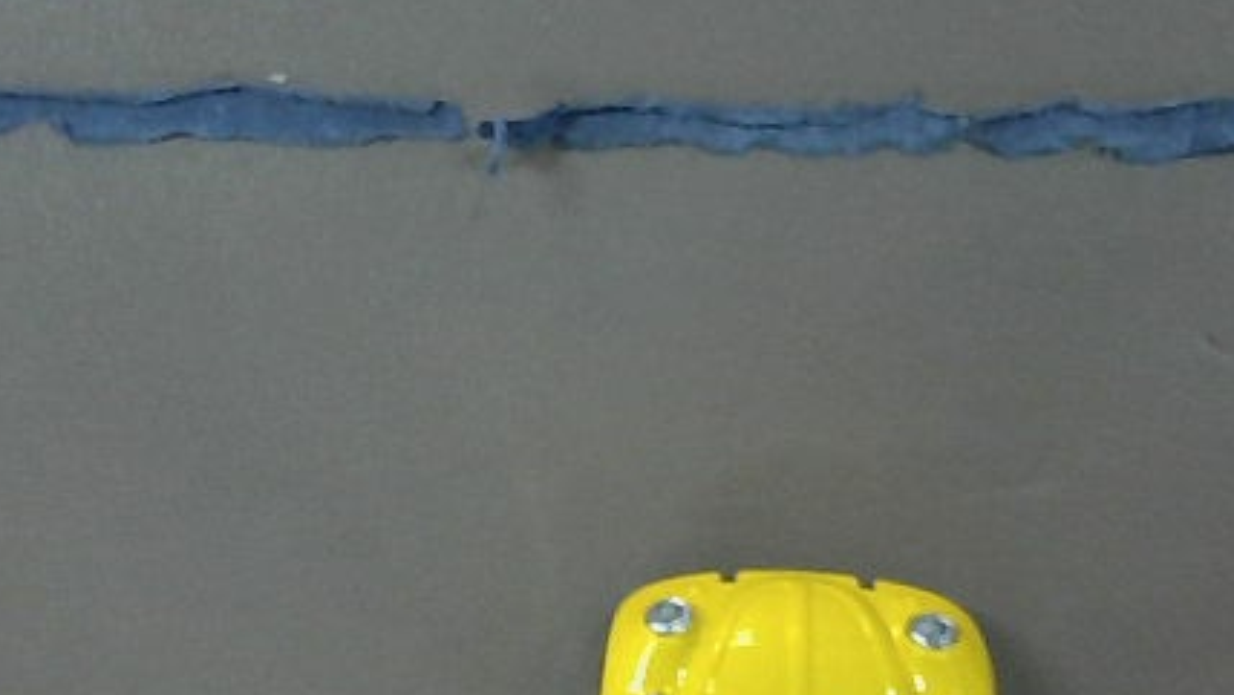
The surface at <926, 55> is zero inches above the table.
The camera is seven inches above the table.
